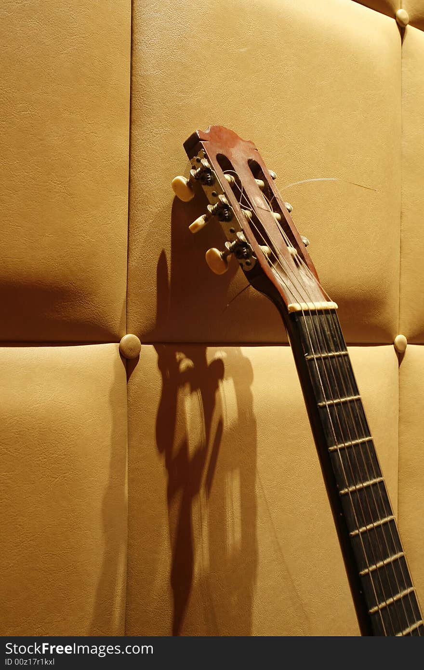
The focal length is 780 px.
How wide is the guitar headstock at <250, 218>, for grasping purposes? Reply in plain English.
0.075m

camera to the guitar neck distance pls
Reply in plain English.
About 0.571m from the camera.

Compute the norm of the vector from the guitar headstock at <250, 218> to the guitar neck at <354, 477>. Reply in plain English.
Just about 0.214m.

